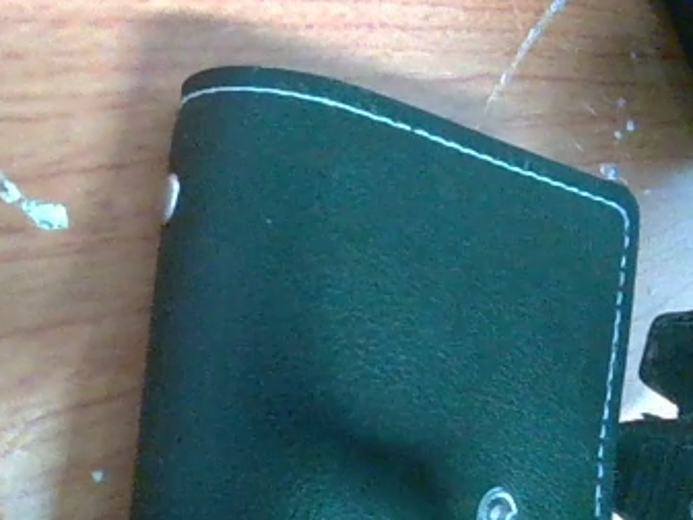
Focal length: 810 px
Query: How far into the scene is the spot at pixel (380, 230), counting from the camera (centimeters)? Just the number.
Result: 10.7
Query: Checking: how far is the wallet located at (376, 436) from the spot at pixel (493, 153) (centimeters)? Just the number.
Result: 4.6
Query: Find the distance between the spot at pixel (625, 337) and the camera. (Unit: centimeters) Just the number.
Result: 13.2
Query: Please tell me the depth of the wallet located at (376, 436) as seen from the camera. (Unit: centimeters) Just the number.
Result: 10.3
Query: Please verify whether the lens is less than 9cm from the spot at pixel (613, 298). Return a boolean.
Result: false
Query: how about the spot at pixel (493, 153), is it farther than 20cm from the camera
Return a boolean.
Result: false
